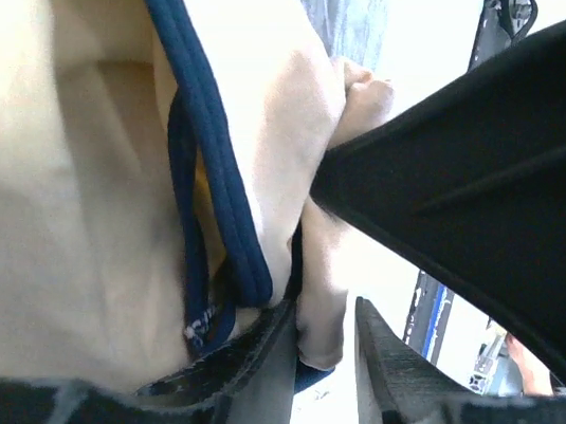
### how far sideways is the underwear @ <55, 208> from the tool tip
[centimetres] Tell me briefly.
Estimate: 4.2 cm to the left.

